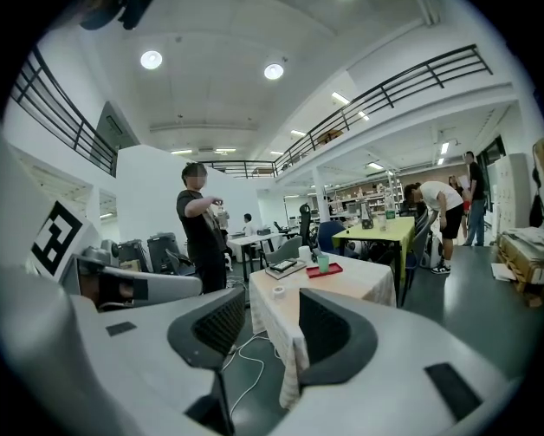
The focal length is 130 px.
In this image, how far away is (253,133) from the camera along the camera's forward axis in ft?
17.941

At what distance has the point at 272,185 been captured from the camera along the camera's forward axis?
5.839 meters

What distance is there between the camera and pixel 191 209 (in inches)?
30.80

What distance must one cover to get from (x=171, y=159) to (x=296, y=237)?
3.363 meters

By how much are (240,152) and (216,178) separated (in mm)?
3936

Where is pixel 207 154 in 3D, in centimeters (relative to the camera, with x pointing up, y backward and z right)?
(311.1, -570.6, -313.4)

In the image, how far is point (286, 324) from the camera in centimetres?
35.7

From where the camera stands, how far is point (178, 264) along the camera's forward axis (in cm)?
149.0

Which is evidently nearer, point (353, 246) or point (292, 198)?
point (353, 246)

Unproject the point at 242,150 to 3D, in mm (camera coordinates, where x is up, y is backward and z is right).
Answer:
(3501, -6296, -1534)

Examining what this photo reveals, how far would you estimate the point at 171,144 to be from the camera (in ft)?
15.846

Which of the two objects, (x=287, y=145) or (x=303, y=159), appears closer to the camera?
(x=303, y=159)

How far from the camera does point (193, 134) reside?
477.8cm

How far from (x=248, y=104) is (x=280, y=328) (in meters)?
5.986

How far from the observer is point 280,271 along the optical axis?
0.740m

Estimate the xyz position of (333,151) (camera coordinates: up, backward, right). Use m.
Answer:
(1.843, -3.213, 1.695)

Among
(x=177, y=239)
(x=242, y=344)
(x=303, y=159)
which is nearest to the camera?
(x=242, y=344)

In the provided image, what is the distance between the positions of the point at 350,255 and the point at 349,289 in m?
1.058

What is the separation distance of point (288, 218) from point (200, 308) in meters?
6.421

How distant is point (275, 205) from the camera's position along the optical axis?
6.246 metres

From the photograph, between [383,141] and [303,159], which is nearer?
[383,141]

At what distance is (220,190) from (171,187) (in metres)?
1.156

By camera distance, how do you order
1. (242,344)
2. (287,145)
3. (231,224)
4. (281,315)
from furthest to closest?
(287,145) > (231,224) > (242,344) > (281,315)
